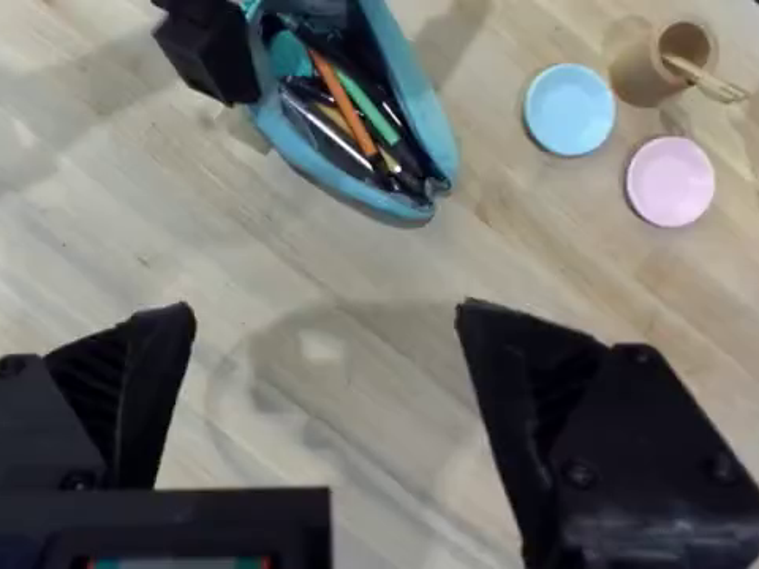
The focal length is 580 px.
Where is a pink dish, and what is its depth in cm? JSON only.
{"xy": [671, 173], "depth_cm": 51.0}
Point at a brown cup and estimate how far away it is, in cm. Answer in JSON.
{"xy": [647, 84], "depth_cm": 47.8}
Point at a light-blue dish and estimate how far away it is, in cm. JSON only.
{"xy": [570, 97], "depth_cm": 50.4}
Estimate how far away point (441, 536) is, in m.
0.504
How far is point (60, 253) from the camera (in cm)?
48.9
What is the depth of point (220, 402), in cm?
49.5
